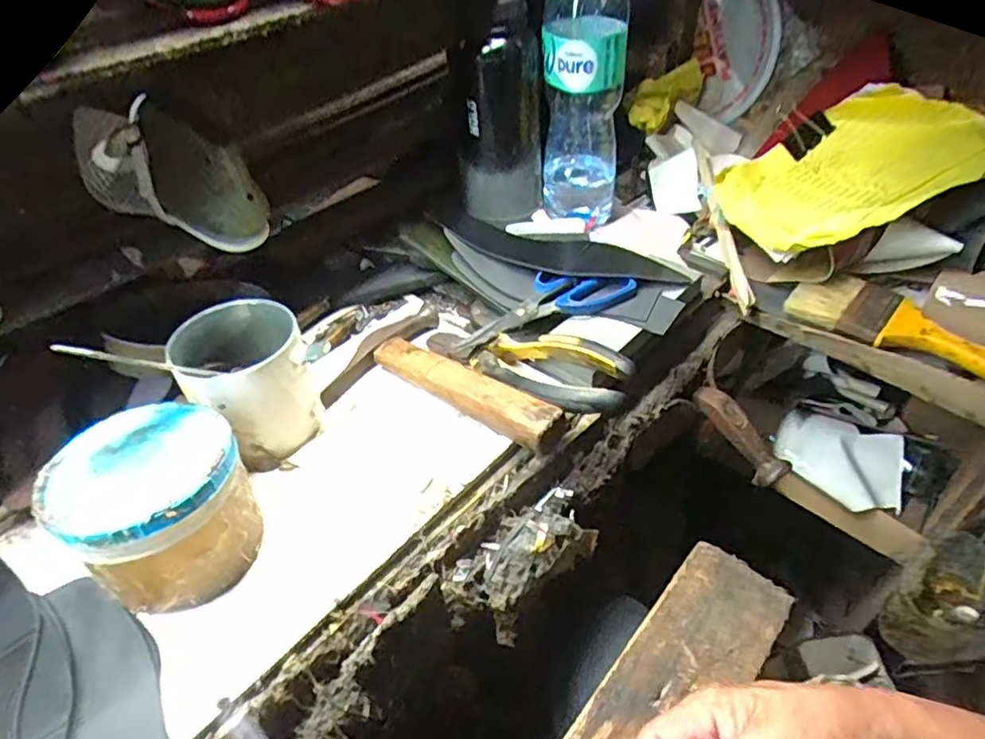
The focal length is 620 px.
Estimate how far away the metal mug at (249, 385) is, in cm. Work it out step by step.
Opposite edges: (211, 306), (293, 455)
Physical size: about 12.6 cm
Size in the image = sqrt((293 - 211)^2 + (455 - 306)^2) = 170 px
Depth = focal length * physical size / size in the image = 620 * 12.6 / 170 = 46.0 cm
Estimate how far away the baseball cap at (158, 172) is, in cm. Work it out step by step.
Opposite edges: (72, 115), (268, 238)
Physical size: about 19.6 cm
Size in the image = sqrt((268 - 72)^2 + (238 - 115)^2) = 231 px
Depth = focal length * physical size / size in the image = 620 * 19.6 / 231 = 52.6 cm
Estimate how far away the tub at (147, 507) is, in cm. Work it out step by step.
Opposite edges: (31, 512), (261, 512)
Physical size: about 14.5 cm
Size in the image = 261 - 31 = 230 px
Depth = focal length * physical size / size in the image = 620 * 14.5 / 230 = 39.1 cm
